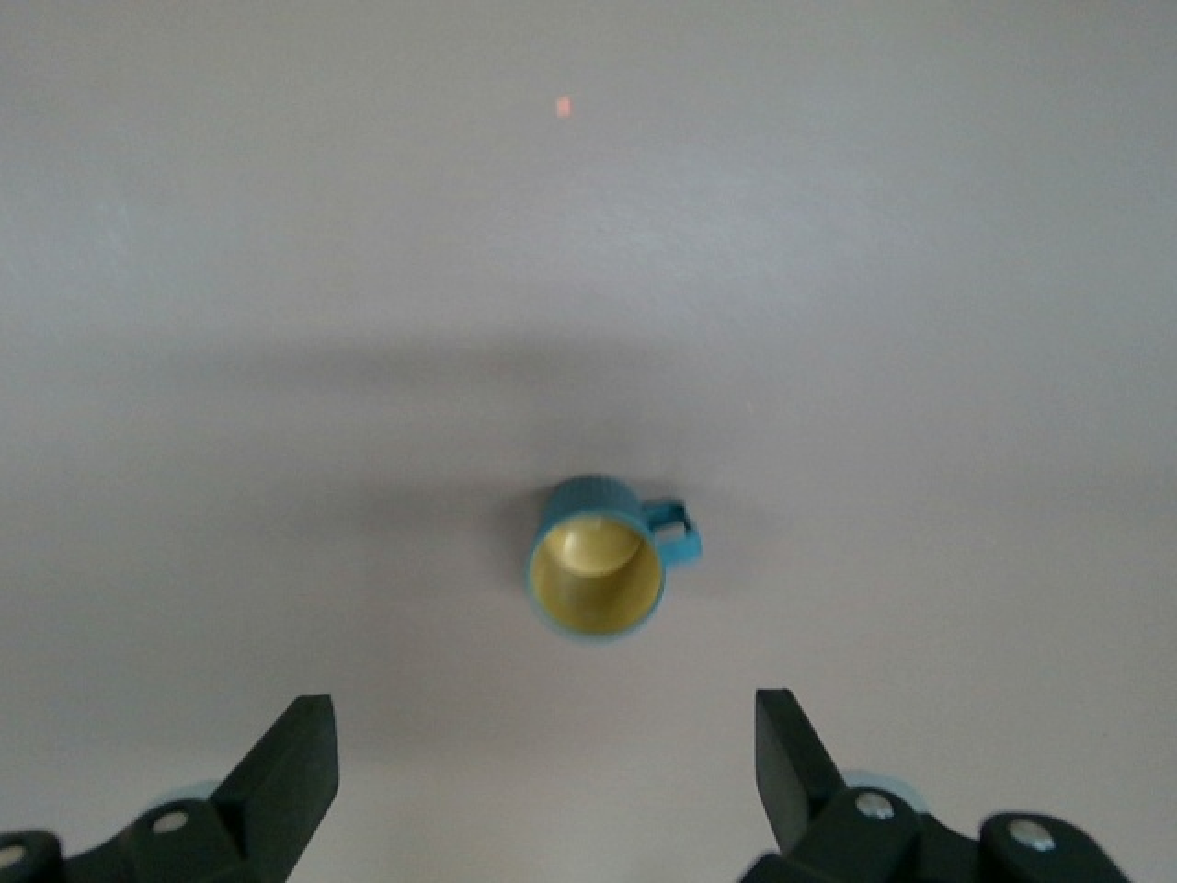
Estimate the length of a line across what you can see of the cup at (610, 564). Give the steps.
Physical span ~ 9.7 cm
Edge pixels: (587, 635), (634, 494)
Span in the image = sqrt((634 - 587)**2 + (635 - 494)**2) = 149 px
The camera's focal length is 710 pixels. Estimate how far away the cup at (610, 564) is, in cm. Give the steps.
Distance = focal length * physical span / span in the image = 710 * 9.7 / 149 = 46.2 cm
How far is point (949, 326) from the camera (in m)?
0.476
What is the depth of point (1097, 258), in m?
0.466
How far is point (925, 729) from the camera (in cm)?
53.6
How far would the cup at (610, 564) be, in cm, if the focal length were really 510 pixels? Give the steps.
Distance = focal length * physical span / span in the image = 510 * 9.7 / 149 = 33.2 cm
